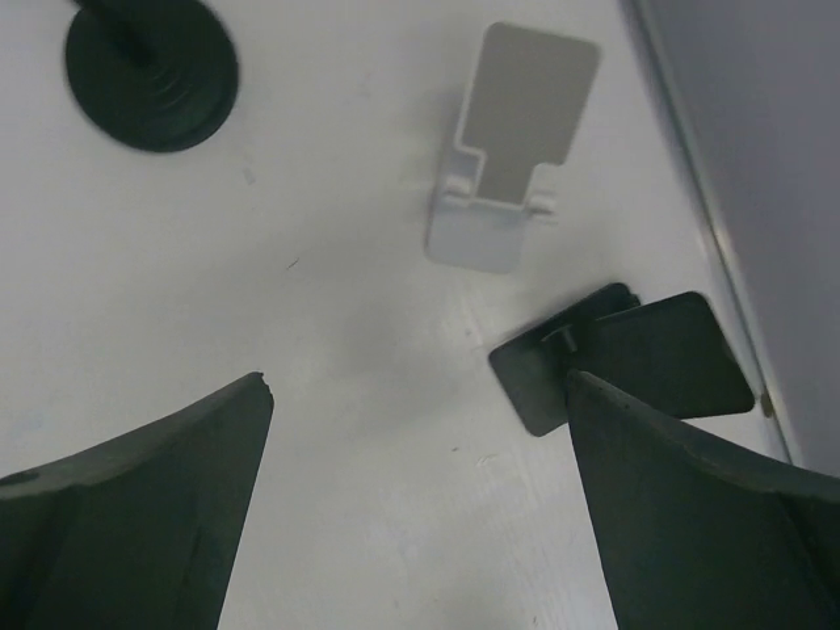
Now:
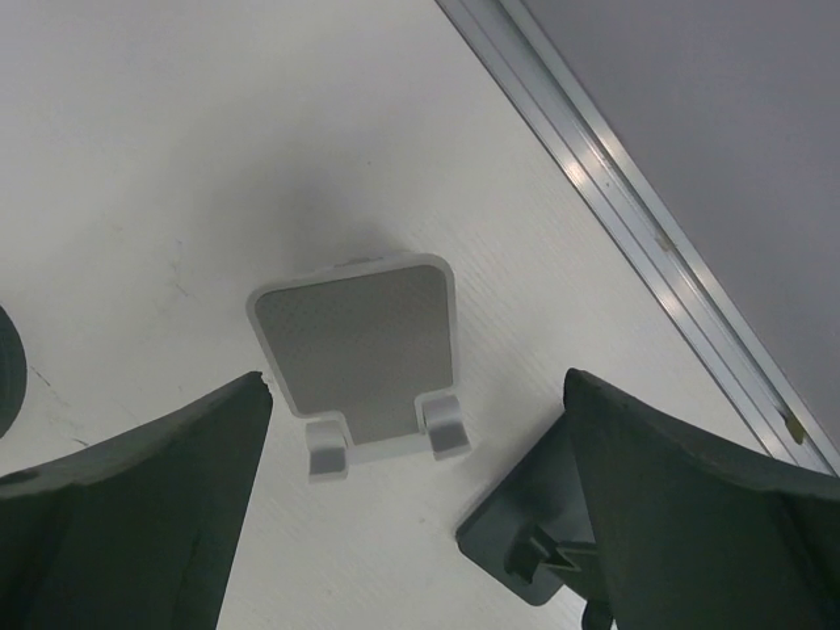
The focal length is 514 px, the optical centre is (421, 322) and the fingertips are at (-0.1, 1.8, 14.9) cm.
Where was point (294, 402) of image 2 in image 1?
[463, 130]
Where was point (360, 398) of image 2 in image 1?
[503, 146]
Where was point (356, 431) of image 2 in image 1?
[484, 180]
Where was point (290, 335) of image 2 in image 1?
[494, 63]
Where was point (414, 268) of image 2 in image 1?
[584, 43]
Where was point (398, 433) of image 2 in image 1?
[508, 199]
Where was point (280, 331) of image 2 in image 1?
[490, 57]
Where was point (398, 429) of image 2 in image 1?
[510, 194]
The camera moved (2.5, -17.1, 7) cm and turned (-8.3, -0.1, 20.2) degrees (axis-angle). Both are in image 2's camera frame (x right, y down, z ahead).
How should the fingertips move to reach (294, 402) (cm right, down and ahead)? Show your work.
In image 1: (463, 130)
Lens distortion: small
With the camera's turn undone = (463, 130) rotated by (8.3, 0.1, -20.2) degrees = (380, 38)
Shift in y = 38 - 402 = -364 px
Pixels from centre = 38 - 322 = -284 px
Depth = (focal length · move down - pixels from centre · move ahead) / shift = (514 · (-17.1) - (-284) · 7) / (-364) = (-8789.4 - (-1988)) / (-364) = -6801.4 / (-364) = 18.7 cm
Right of the camera = (x - centre x) · depth / focal length = (294 - 421) · 18.7 / 514 = -4.6 cm
Down from the camera = (y - centre y) · depth / focal length = (402 - 322) · 18.7 / 514 = 2.9 cm
From the fingertips = (right, down, depth) - fingertips = (-4.6, 2.9, 18.7) - (-0.1, 1.8, 14.9) = (-4.5, 1.1, 3.8) cm
If I closed now, would that point be between the fingertips? no
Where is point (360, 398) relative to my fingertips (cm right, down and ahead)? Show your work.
In image 1: (503, 146)
Lens distortion: small
With the camera's turn undone = (503, 146) rotated by (8.3, 0.1, -20.2) degrees = (426, 40)
Shift in y = 40 - 398 = -358 px
Pixels from centre = 40 - 322 = -282 px
Depth = (focal length · move down - pixels from centre · move ahead) / shift = (514 · (-17.1) - (-282) · 7) / (-358) = (-8789.4 - (-1974)) / (-358) = -6815.4 / (-358) = 19.0 cm
Right of the camera = (x - centre x) · depth / focal length = (360 - 421) · 19.0 / 514 = -2.3 cm
Down from the camera = (y - centre y) · depth / focal length = (398 - 322) · 19.0 / 514 = 2.8 cm
From the fingertips = (right, down, depth) - fingertips = (-2.3, 2.8, 19.0) - (-0.1, 1.8, 14.9) = (-2.2, 1.0, 4.1) cm
If I closed now, would that point be between the fingertips? no
